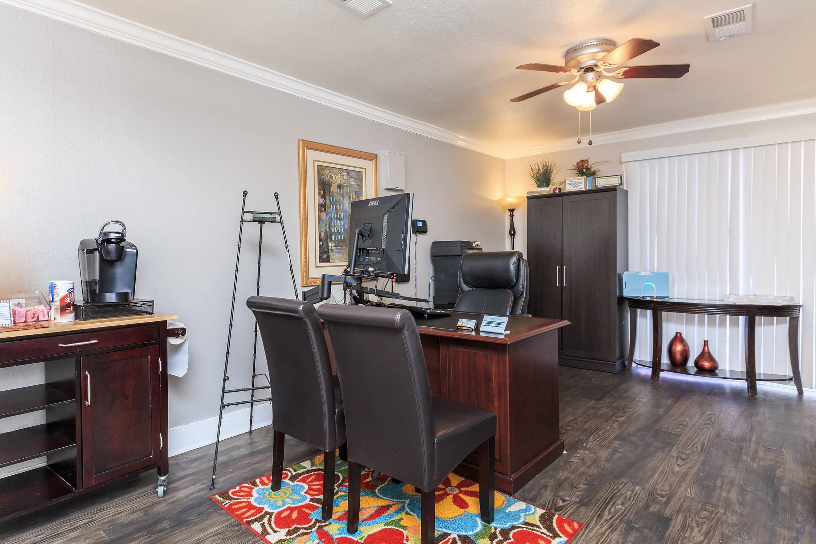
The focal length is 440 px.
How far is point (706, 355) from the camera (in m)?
4.211
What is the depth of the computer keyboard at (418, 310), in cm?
268.0
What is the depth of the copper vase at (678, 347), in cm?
437.9
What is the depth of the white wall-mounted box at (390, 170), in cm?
417.6
